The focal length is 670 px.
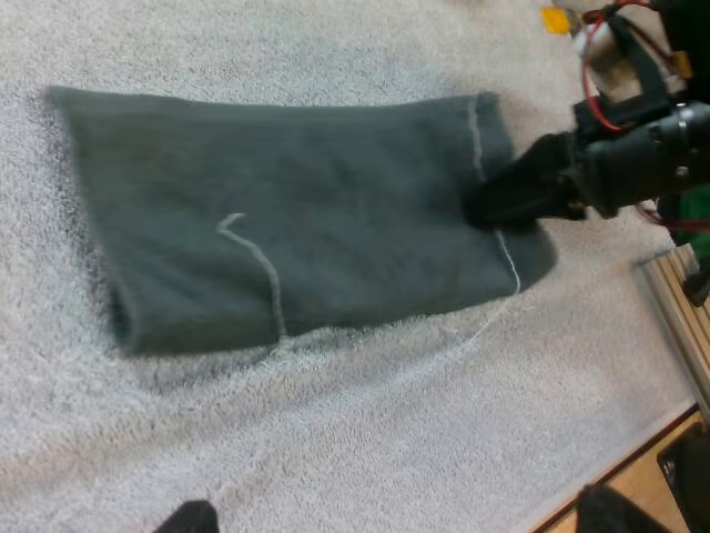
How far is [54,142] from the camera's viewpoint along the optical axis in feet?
1.105

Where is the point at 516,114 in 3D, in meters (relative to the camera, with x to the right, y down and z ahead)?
(0.124, -0.139, 0.575)

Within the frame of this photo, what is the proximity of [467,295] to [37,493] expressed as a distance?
279 millimetres

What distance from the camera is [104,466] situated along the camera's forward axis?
0.296 metres

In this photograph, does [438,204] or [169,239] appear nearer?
[169,239]

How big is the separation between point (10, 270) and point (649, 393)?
1.530ft

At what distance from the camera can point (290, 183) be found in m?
0.402

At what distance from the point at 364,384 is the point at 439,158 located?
0.185 meters

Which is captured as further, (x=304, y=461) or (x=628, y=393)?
(x=628, y=393)

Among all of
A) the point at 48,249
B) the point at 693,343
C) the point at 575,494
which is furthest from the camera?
the point at 693,343

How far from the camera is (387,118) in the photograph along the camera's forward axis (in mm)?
470

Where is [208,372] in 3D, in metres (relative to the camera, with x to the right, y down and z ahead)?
(-0.080, 0.046, 0.336)

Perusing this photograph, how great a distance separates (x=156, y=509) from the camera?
0.301 meters

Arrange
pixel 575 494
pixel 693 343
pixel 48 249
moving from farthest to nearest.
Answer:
1. pixel 693 343
2. pixel 575 494
3. pixel 48 249

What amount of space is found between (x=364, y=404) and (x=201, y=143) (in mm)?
172

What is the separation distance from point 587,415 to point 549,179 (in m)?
0.183

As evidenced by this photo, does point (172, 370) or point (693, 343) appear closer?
point (172, 370)

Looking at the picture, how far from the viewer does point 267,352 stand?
0.357 metres

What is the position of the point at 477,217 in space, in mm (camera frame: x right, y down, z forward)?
(76, -43, 476)

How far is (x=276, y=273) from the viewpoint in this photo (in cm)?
37.2

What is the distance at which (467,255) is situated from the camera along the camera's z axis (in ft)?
1.537

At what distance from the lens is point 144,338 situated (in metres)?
0.323

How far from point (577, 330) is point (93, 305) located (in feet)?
1.163
